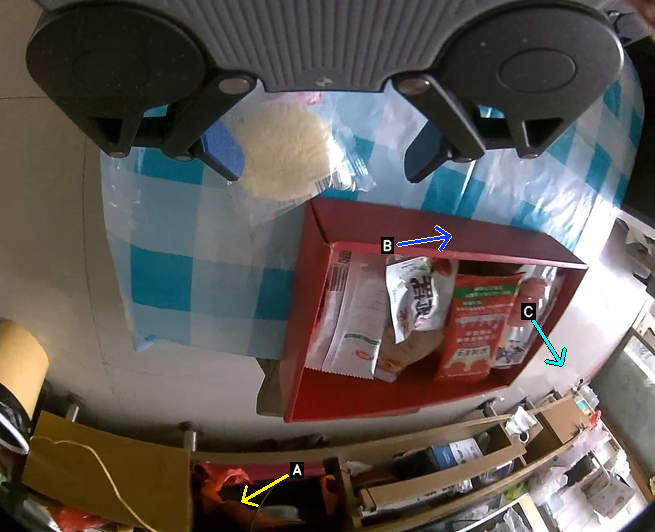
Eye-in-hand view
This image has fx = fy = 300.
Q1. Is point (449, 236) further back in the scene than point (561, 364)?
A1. nope

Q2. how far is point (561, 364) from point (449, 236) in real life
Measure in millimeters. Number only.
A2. 1640

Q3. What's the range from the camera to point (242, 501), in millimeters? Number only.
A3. 550

